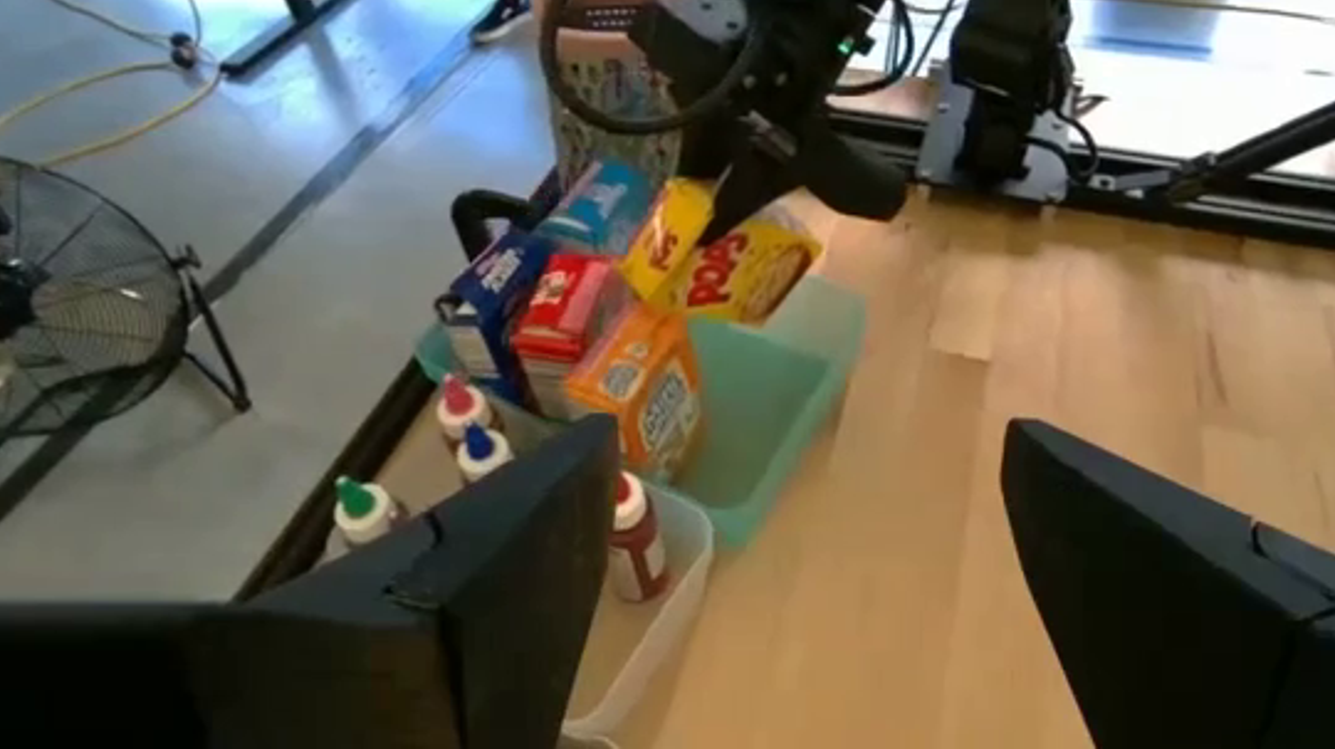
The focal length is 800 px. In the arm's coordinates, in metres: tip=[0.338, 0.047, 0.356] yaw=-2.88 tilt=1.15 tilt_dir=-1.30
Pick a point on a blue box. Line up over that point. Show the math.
Blue box: pixel (592, 226)
Spot straight below the gripper: below the picture
Offset right in the picture ≈ -0.108 m
Offset up in the picture ≈ 0.345 m
Picture right, in the arm's axes = (cos(yaw), sin(yaw)) = (cos(-2.88), sin(-2.88)) = (-0.966, -0.259)
Picture up, in the arm's axes = (-sin(yaw), cos(yaw)) = (0.259, -0.966)
Move = offset right * picture right + offset up * picture up = -0.108 * (-0.966, -0.259) + 0.345 * (0.259, -0.966) = (0.194, -0.305) m
Target = tip + move = (0.338, 0.047) + (0.194, -0.305) = (0.532, -0.258) m
Length of the move = sqrt(0.194^2 + (-0.305)^2) = 0.361 m
Lined up to begin with (within 0.02 m)? 0.361 >= 0.02, so no
